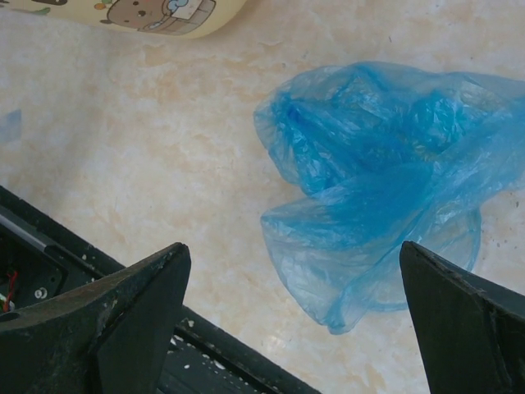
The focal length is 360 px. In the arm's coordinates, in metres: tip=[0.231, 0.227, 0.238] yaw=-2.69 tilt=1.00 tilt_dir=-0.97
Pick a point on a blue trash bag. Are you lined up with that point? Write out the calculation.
Blue trash bag: pixel (399, 141)
Going straight down, the gripper lands at: (338, 244)
Offset right in the image ≈ 0.054 m
Offset up in the image ≈ 0.095 m
Image right, in the arm's axes = (cos(yaw), sin(yaw)) = (cos(-2.69), sin(-2.69)) = (-0.900, -0.436)
Image up, in the arm's axes = (-sin(yaw), cos(yaw)) = (0.436, -0.900)
Move = offset right × image right + offset up × image up = 0.054 × (-0.900, -0.436) + 0.095 × (0.436, -0.900) = (-0.007, -0.109) m
Goal = tip + move = (0.231, 0.227) + (-0.007, -0.109) = (0.224, 0.118) m
Distance to move = √((-0.007)² + (-0.109)²) = 0.109 m
Lined up (within 0.02 m)? 0.109 ≥ 0.02, so no
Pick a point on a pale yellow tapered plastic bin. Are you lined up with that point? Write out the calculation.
Pale yellow tapered plastic bin: pixel (179, 18)
Going straight down, the gripper lands at: (338, 244)
Offset right in the image ≈ -0.146 m
Offset up in the image ≈ 0.210 m
Image right, in the arm's axes = (cos(yaw), sin(yaw)) = (cos(-2.69), sin(-2.69)) = (-0.900, -0.436)
Image up, in the arm's axes = (-sin(yaw), cos(yaw)) = (0.436, -0.900)
Move = offset right × image right + offset up × image up = -0.146 × (-0.900, -0.436) + 0.210 × (0.436, -0.900) = (0.223, -0.125) m
Goal = tip + move = (0.231, 0.227) + (0.223, -0.125) = (0.454, 0.102) m
Distance to move = √(0.223² + (-0.125)²) = 0.256 m
Lined up (within 0.02 m)? 0.256 ≥ 0.02, so no
